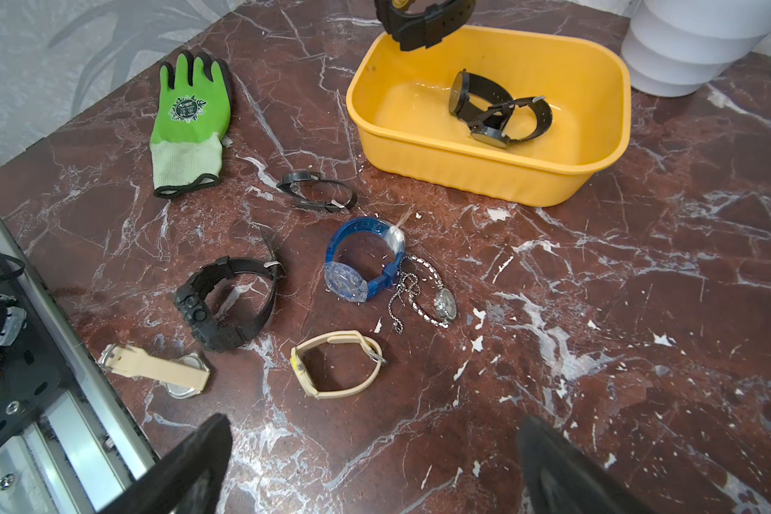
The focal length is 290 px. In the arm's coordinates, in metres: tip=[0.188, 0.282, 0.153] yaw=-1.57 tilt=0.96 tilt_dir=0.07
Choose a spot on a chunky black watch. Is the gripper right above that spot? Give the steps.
Chunky black watch: pixel (420, 24)
Going straight down, the gripper lands at: (392, 429)
Gap right in the image ≈ 0.033 m
Gap up in the image ≈ 0.239 m
Image right, in the arm's axes = (cos(yaw), sin(yaw)) = (cos(-1.57), sin(-1.57)) = (0.001, -1.000)
Image up, in the arm's axes = (-sin(yaw), cos(yaw)) = (1.000, 0.001)
Move = gap right × image right + gap up × image up = 0.033 × (0.001, -1.000) + 0.239 × (1.000, 0.001) = (0.239, -0.033) m
New position = tip + move = (0.188, 0.282) + (0.239, -0.033) = (0.427, 0.249) m
Distance to move = √(0.239² + (-0.033)²) = 0.241 m
Lined up (within 0.02 m)? 0.241 ≥ 0.02, so no
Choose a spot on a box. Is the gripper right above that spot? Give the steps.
Box: pixel (483, 170)
Going straight down, the gripper lands at: (392, 429)
Gap right in the image ≈ 0.088 m
Gap up in the image ≈ 0.190 m
Image right, in the arm's axes = (cos(yaw), sin(yaw)) = (cos(-1.57), sin(-1.57)) = (0.001, -1.000)
Image up, in the arm's axes = (-sin(yaw), cos(yaw)) = (1.000, 0.001)
Move = gap right × image right + gap up × image up = 0.088 × (0.001, -1.000) + 0.190 × (1.000, 0.001) = (0.190, -0.088) m
New position = tip + move = (0.188, 0.282) + (0.190, -0.088) = (0.378, 0.194) m
Distance to move = √(0.190² + (-0.088)²) = 0.209 m
Lined up (within 0.02 m)? 0.209 ≥ 0.02, so no
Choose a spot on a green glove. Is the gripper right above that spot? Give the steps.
Green glove: pixel (192, 120)
Going straight down, the gripper lands at: (392, 429)
Gap right in the image ≈ -0.245 m
Gap up in the image ≈ 0.321 m
Image right, in the arm's axes = (cos(yaw), sin(yaw)) = (cos(-1.57), sin(-1.57)) = (0.001, -1.000)
Image up, in the arm's axes = (-sin(yaw), cos(yaw)) = (1.000, 0.001)
Move = gap right × image right + gap up × image up = -0.245 × (0.001, -1.000) + 0.321 × (1.000, 0.001) = (0.321, 0.245) m
New position = tip + move = (0.188, 0.282) + (0.321, 0.245) = (0.509, 0.527) m
Distance to move = √(0.321² + 0.245²) = 0.404 m
Lined up (within 0.02 m)? 0.404 ≥ 0.02, so no
